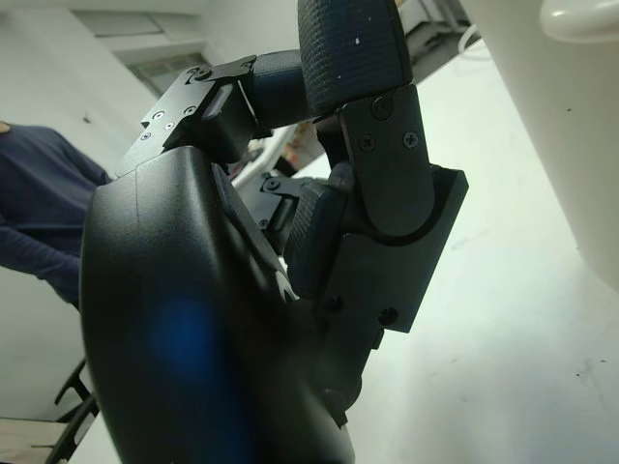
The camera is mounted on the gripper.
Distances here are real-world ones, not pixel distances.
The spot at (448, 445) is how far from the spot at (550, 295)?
Approximately 9.3 cm
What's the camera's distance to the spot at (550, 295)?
Approximately 15.0 cm
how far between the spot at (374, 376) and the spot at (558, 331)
Approximately 10.3 cm
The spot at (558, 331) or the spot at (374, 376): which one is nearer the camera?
The spot at (558, 331)
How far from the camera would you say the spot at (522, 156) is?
Approximately 23.4 cm
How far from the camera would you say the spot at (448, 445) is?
Approximately 13.5 cm
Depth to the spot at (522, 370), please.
Approximately 13.6 cm
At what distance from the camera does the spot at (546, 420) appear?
Approximately 11.7 cm
